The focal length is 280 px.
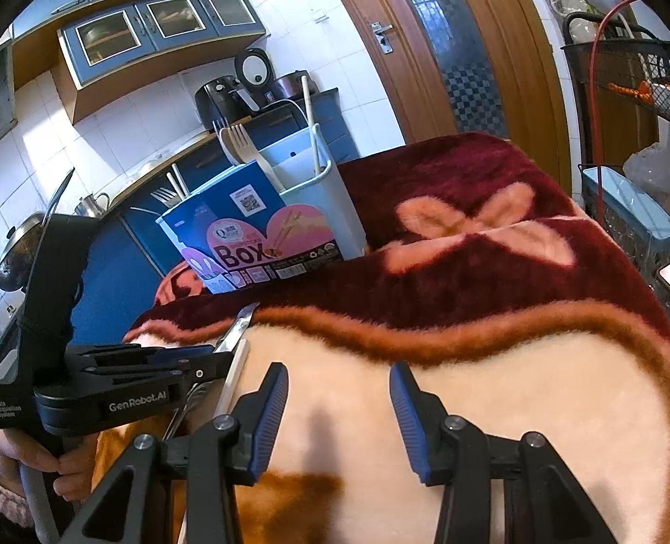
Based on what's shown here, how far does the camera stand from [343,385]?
0.465 ft

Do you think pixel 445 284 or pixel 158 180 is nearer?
pixel 445 284

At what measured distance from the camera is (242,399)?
0.290 feet

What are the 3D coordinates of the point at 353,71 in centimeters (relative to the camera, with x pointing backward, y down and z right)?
(-120.8, -105.6, 9.4)

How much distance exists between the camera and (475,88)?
988mm

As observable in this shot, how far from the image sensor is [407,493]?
8.4 cm

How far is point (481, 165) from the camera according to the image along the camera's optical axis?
0.925 feet

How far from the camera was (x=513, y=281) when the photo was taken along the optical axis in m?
0.145

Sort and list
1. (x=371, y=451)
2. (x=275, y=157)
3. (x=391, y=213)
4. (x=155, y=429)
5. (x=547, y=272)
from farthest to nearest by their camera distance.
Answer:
(x=391, y=213), (x=275, y=157), (x=155, y=429), (x=547, y=272), (x=371, y=451)

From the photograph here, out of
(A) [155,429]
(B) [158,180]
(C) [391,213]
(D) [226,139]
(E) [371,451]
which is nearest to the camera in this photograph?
(E) [371,451]

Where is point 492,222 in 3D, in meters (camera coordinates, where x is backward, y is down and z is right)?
(-0.223, -0.047, 0.140)

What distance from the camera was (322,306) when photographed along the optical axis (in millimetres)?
201

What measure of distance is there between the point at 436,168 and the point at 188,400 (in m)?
0.359

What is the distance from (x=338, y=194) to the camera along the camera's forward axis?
0.233m

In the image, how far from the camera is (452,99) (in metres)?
1.079

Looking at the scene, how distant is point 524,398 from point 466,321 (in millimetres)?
55

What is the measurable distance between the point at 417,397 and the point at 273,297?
0.562 feet

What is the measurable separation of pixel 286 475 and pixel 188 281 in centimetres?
35.1

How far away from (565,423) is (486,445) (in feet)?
0.183

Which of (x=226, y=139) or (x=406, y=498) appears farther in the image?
(x=226, y=139)

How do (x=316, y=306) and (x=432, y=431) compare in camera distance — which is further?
(x=316, y=306)

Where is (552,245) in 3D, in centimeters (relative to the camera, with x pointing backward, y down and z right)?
(-15.0, -2.2, 14.7)

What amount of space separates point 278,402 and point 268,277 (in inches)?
6.83
